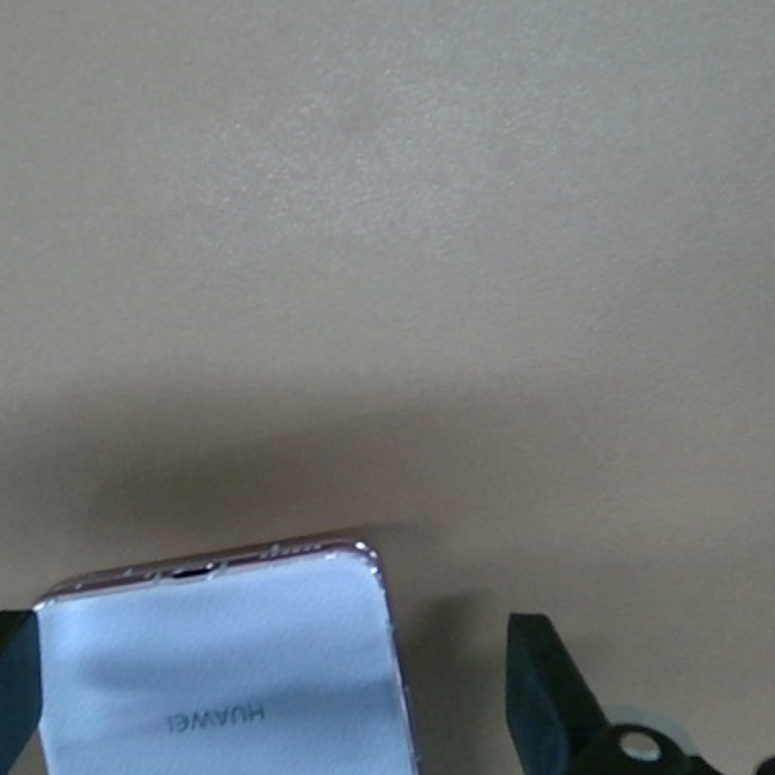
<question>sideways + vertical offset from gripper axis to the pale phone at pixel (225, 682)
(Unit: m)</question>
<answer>left by 0.009m; down by 0.004m</answer>
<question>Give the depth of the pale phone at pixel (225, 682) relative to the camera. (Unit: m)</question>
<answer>0.152m</answer>
